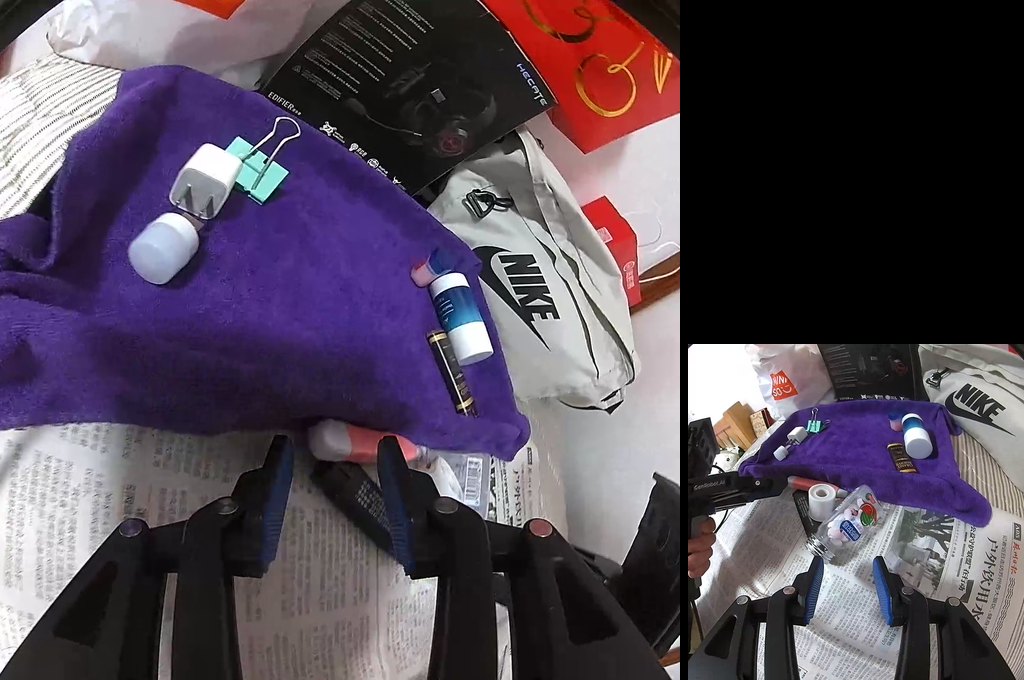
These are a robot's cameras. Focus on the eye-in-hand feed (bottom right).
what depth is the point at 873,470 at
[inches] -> 6.0 in
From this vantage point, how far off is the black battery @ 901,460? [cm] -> 18.4 cm
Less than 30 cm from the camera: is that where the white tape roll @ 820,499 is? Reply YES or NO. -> YES
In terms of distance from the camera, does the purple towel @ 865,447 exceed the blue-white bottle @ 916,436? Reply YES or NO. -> YES
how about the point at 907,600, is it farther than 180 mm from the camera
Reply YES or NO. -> NO
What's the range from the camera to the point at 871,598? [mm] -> 127 mm
